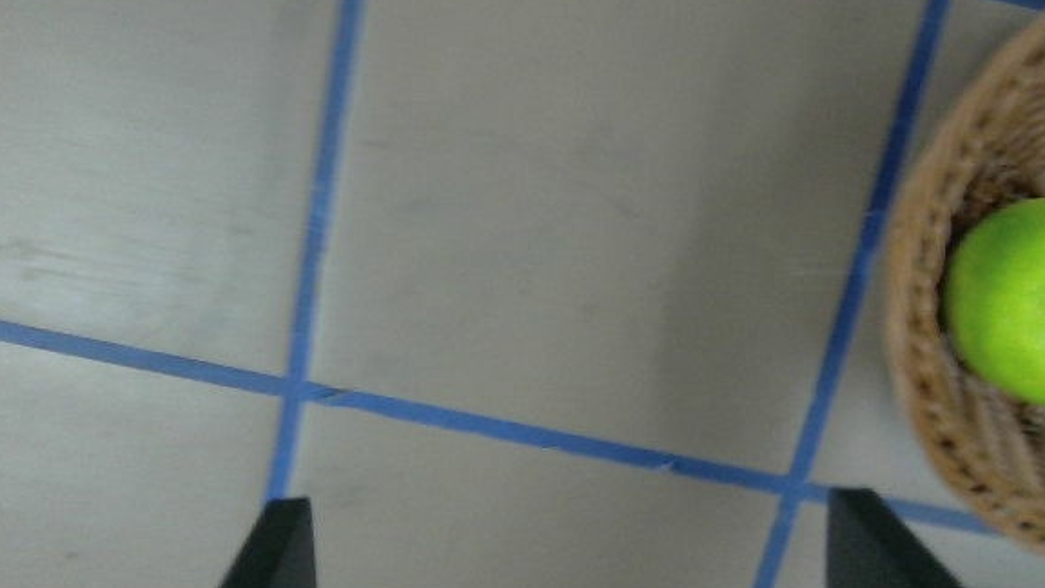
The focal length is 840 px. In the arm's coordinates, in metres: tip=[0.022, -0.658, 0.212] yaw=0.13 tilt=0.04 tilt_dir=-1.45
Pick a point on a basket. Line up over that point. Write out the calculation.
Basket: pixel (1029, 151)
Where the gripper would land: (530, 265)
Gap right in the picture: about 0.210 m
Gap up in the picture: about 0.046 m
Picture right, in the arm's axes = (cos(yaw), sin(yaw)) = (cos(0.13), sin(0.13)) = (0.992, 0.130)
Picture up, in the arm's axes = (-sin(yaw), cos(yaw)) = (-0.130, 0.992)
Move = gap right * picture right + gap up * picture up = 0.210 * (0.992, 0.130) + 0.046 * (-0.130, 0.992) = (0.202, 0.073) m
New position = tip + move = (0.022, -0.658) + (0.202, 0.073) = (0.224, -0.585) m
Length of the move = sqrt(0.202^2 + 0.073^2) = 0.215 m
Lined up before the move (within 0.02 m)? 0.215 >= 0.02, so no
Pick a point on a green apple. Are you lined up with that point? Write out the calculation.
Green apple: pixel (1013, 274)
Where the gripper would land: (530, 265)
Gap right in the picture: about 0.178 m
Gap up in the picture: about 0.004 m
Picture right, in the arm's axes = (cos(yaw), sin(yaw)) = (cos(0.13), sin(0.13)) = (0.992, 0.130)
Picture up, in the arm's axes = (-sin(yaw), cos(yaw)) = (-0.130, 0.992)
Move = gap right * picture right + gap up * picture up = 0.178 * (0.992, 0.130) + 0.004 * (-0.130, 0.992) = (0.176, 0.027) m
New position = tip + move = (0.022, -0.658) + (0.176, 0.027) = (0.198, -0.631) m
Length of the move = sqrt(0.176^2 + 0.027^2) = 0.178 m
Lined up (within 0.02 m)? 0.178 >= 0.02, so no
